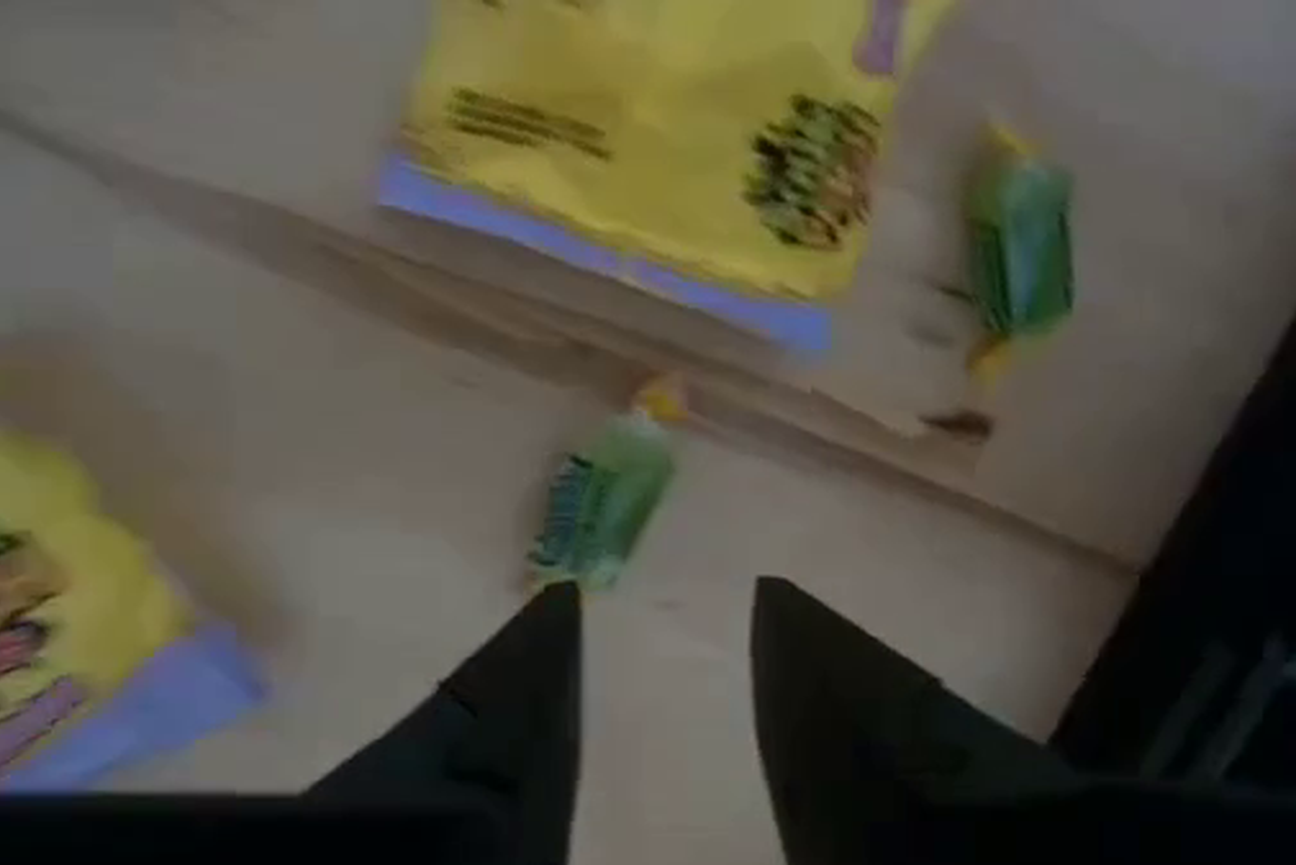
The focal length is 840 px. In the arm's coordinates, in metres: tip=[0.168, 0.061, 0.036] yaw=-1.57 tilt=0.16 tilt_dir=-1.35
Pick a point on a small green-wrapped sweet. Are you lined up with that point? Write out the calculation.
Small green-wrapped sweet: at (604, 496)
Spot straight below the gripper: (592, 492)
Gap right in the image ≈ 0.002 m
Gap up in the image ≈ -0.001 m
Image right, in the arm's axes = (cos(yaw), sin(yaw)) = (cos(-1.57), sin(-1.57)) = (0.001, -1.000)
Image up, in the arm's axes = (-sin(yaw), cos(yaw)) = (1.000, 0.001)
Move = gap right × image right + gap up × image up = 0.002 × (0.001, -1.000) + (-0.001) × (1.000, 0.001) = (-0.001, -0.002) m
New position = tip + move = (0.168, 0.061) + (-0.001, -0.002) = (0.167, 0.059) m
Distance to move = √((-0.001)² + (-0.002)²) = 0.002 m
Lined up (within 0.02 m)? 0.002 < 0.02, so yes
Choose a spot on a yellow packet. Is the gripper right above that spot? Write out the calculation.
Yellow packet: at (642, 129)
Spot straight below the gripper: (592, 492)
Gap right in the image ≈ 0.006 m
Gap up in the image ≈ 0.060 m
Image right, in the arm's axes = (cos(yaw), sin(yaw)) = (cos(-1.57), sin(-1.57)) = (0.001, -1.000)
Image up, in the arm's axes = (-sin(yaw), cos(yaw)) = (1.000, 0.001)
Move = gap right × image right + gap up × image up = 0.006 × (0.001, -1.000) + 0.060 × (1.000, 0.001) = (0.060, -0.006) m
New position = tip + move = (0.168, 0.061) + (0.060, -0.006) = (0.228, 0.055) m
Distance to move = √(0.060² + (-0.006)²) = 0.060 m
Lined up (within 0.02 m)? 0.060 ≥ 0.02, so no
